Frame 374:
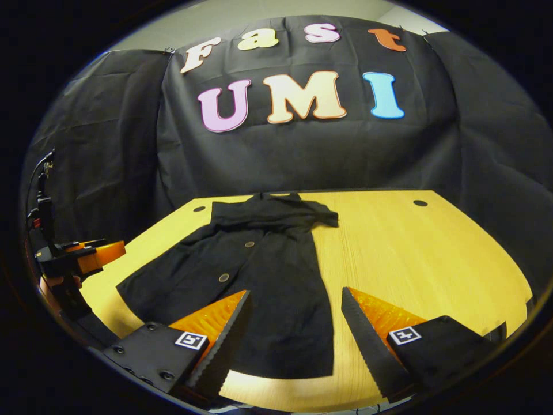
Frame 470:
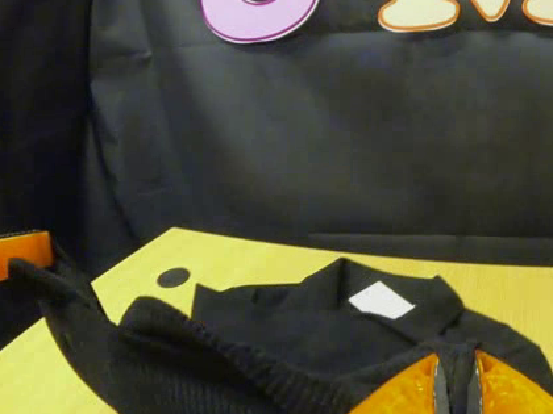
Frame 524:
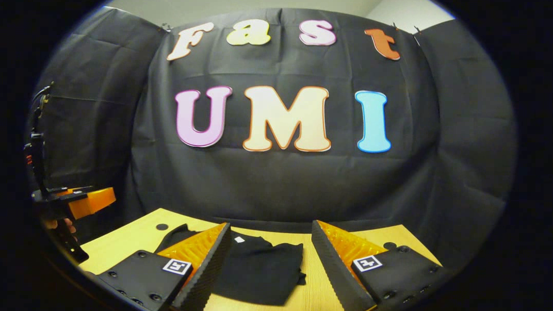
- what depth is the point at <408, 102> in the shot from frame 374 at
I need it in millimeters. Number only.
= 596
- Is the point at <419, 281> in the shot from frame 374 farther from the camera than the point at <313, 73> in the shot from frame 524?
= No.
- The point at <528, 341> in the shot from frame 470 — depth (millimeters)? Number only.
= 329
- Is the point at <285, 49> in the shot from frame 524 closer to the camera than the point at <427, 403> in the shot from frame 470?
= No.
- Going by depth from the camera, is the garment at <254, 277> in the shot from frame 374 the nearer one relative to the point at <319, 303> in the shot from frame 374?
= No.
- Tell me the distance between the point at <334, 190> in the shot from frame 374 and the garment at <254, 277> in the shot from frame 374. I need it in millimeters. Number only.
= 666
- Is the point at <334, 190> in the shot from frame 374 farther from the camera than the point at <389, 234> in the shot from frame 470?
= Yes.
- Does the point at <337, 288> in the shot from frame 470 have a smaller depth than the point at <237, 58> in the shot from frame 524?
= Yes.
